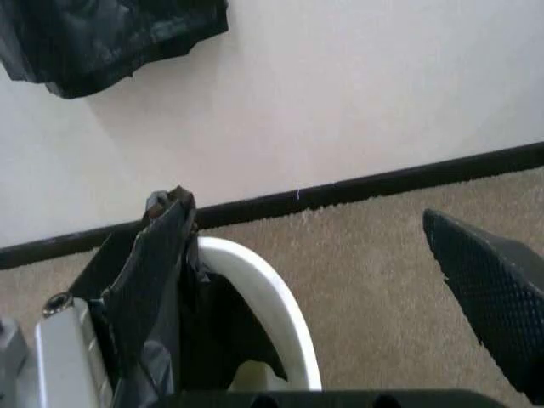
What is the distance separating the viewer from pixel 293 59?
17.25 inches

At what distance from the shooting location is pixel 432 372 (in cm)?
45.1

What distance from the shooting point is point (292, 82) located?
0.46 metres

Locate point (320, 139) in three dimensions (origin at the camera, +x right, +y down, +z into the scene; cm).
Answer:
(10.3, -9.6, 53.8)

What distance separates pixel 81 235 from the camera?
0.67 m

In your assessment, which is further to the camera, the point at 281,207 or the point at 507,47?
the point at 281,207

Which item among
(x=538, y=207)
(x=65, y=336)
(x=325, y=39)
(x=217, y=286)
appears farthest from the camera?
(x=538, y=207)

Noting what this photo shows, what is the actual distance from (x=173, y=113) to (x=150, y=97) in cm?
4.2

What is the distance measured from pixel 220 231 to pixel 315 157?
0.26 meters

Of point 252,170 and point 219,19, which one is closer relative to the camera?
point 219,19

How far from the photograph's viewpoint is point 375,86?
472 millimetres

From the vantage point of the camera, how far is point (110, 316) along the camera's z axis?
0.225 feet

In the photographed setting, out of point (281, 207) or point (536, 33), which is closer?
point (536, 33)

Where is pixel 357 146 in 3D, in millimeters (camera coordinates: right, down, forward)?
(179, -89, 552)

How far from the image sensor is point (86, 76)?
31.9cm

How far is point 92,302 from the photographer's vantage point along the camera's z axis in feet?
0.22

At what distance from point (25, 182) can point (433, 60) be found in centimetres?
78.9

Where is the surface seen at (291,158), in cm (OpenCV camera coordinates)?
(4.7, -7.2, 56.2)

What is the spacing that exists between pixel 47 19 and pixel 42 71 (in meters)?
0.05

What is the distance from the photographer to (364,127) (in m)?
0.52

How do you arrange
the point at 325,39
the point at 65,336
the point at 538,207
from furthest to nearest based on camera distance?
the point at 538,207
the point at 325,39
the point at 65,336

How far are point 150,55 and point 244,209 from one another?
0.34m

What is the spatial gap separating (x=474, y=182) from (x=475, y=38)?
10.77 inches
